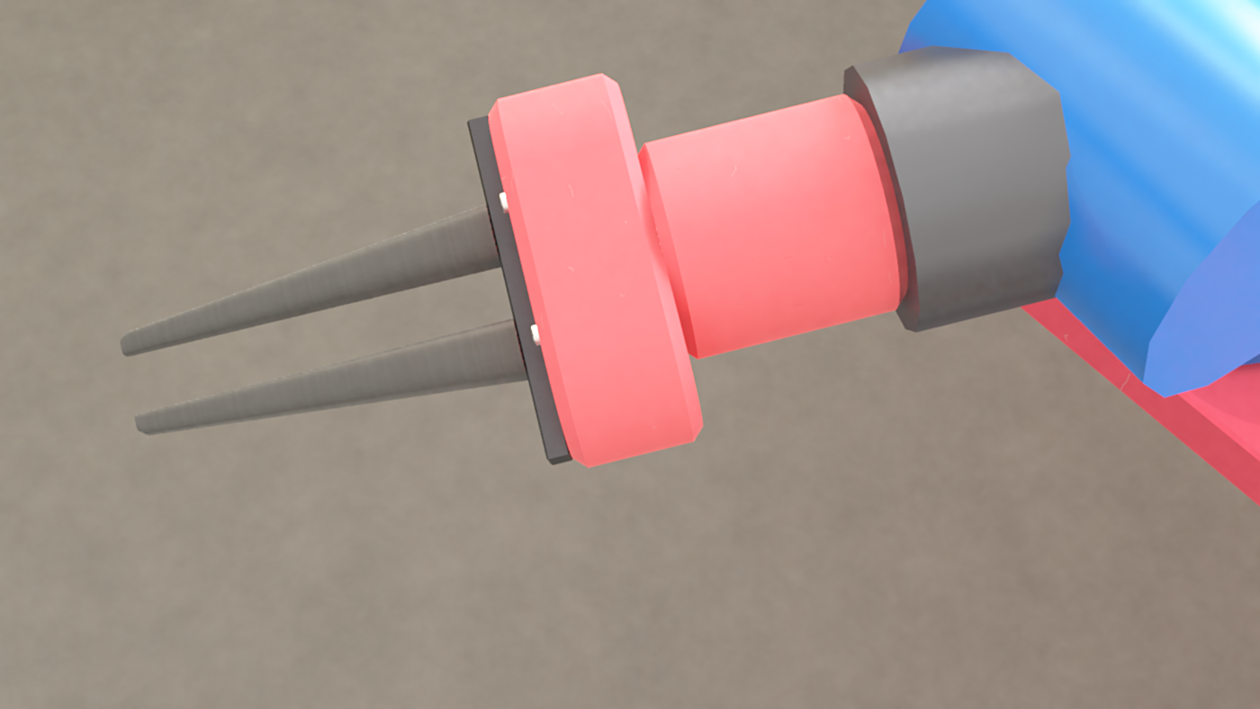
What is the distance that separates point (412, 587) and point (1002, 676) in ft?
1.771

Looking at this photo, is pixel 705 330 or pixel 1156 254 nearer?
pixel 1156 254

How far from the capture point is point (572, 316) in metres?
0.430

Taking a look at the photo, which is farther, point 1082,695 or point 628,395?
point 1082,695

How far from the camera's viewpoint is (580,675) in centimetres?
161.5

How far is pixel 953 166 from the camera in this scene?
0.425m

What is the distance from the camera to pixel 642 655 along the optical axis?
162.7 centimetres

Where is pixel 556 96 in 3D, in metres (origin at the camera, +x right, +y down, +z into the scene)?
(-0.018, -0.064, 0.448)

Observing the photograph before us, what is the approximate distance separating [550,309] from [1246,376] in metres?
0.472

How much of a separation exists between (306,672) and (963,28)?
1.280m

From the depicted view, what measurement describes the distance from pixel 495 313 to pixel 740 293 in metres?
1.427

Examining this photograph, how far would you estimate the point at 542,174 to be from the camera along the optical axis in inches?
17.20

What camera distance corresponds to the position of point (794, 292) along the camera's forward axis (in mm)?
438

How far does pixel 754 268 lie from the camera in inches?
17.06

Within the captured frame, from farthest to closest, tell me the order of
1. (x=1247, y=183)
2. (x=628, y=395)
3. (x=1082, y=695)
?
(x=1082, y=695), (x=628, y=395), (x=1247, y=183)

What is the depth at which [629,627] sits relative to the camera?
164.3 centimetres

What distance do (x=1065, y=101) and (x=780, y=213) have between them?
0.235 feet

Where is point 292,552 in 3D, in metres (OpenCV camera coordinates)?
(-0.315, 0.185, 1.685)

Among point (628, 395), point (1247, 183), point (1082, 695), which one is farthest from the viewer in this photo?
point (1082, 695)

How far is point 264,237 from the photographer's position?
191.0 cm

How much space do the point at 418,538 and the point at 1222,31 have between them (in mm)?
1344

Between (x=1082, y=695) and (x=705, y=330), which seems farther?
(x=1082, y=695)

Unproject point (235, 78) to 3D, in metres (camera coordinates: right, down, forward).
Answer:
(-0.446, -0.312, 2.047)
